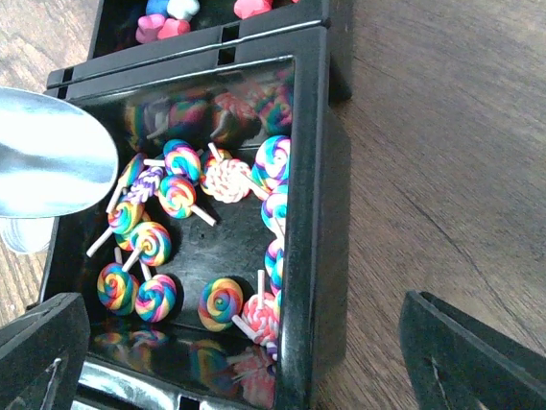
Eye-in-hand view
Figure out the three-component gripper-frame offset to the scoop at x=18, y=153. -> Should be 4.0 inches to the left, 0.4 inches up and 3.4 inches forward.
What about the black tray at x=156, y=375, within 3 inches of the jaw tips? Reply YES or NO. -> YES
